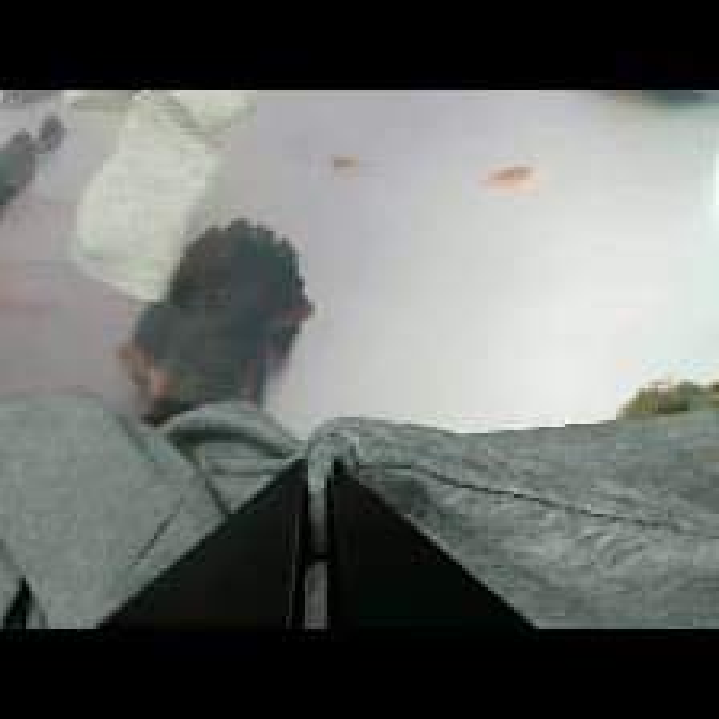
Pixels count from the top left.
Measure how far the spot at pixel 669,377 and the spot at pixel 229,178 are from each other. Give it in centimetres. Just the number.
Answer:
31.6
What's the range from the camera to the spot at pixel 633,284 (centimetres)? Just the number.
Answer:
35.7
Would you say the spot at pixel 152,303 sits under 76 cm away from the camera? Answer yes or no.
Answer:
Yes
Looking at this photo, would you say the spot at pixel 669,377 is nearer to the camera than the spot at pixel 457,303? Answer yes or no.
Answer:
Yes
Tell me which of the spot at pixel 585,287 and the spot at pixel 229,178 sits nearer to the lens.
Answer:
spot at pixel 585,287
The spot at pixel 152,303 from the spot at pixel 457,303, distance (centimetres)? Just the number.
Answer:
23.8
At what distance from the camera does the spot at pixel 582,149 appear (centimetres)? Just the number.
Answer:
37.8
